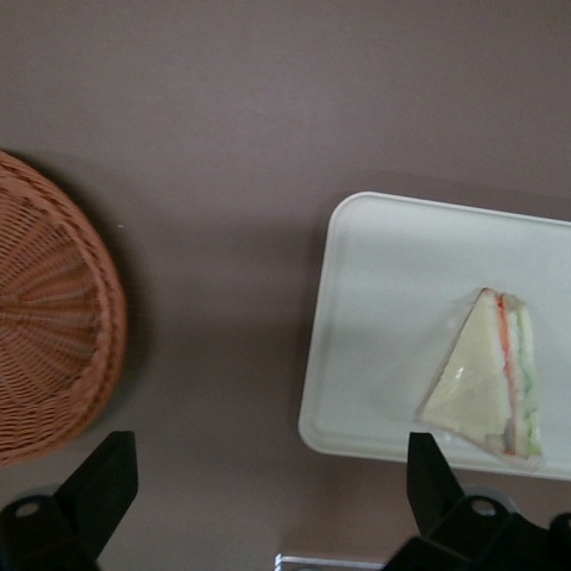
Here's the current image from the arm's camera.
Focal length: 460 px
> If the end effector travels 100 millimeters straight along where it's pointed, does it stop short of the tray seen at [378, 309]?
yes
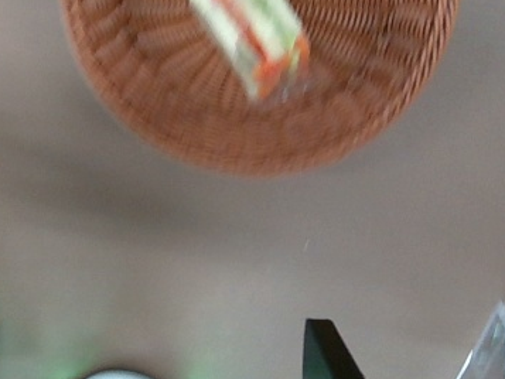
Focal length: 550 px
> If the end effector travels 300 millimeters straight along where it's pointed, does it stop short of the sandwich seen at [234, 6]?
no
